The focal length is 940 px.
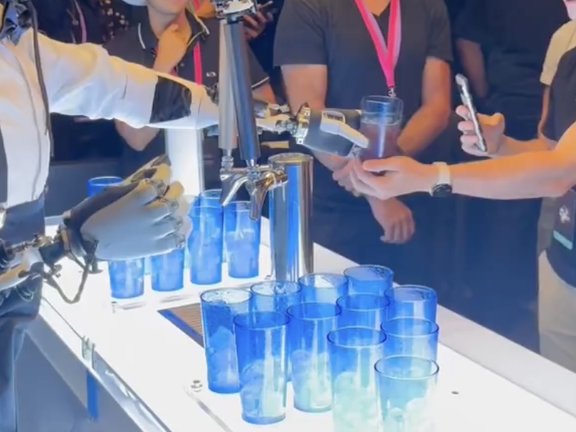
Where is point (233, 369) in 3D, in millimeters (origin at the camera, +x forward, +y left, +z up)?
(1122, 66, -182)

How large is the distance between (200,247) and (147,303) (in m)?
0.12

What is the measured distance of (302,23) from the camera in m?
2.32

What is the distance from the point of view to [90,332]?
4.38ft

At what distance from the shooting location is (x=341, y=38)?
231 cm

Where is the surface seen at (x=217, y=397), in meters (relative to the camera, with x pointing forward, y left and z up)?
(1.12, 0.08, -0.22)

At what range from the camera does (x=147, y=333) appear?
4.34 ft

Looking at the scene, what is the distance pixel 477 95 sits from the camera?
320 cm

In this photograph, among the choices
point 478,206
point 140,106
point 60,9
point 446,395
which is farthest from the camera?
point 478,206

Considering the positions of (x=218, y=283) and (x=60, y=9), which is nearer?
(x=218, y=283)

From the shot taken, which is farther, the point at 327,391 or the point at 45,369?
the point at 45,369

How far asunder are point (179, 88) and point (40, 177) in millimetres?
364

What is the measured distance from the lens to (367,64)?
230 centimetres

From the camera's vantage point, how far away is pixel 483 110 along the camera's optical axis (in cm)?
321

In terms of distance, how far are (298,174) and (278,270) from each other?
0.14 m

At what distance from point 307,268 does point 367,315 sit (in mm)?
263

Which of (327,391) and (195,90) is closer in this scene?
(327,391)

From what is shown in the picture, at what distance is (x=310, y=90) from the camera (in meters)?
2.32

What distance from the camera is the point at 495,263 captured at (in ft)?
10.7

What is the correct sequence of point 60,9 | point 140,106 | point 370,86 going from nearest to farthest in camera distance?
point 140,106
point 370,86
point 60,9

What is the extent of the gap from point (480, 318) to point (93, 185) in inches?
79.2

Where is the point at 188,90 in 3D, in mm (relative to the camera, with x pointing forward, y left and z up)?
(1488, 160, 201)

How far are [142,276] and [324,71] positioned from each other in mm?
1021
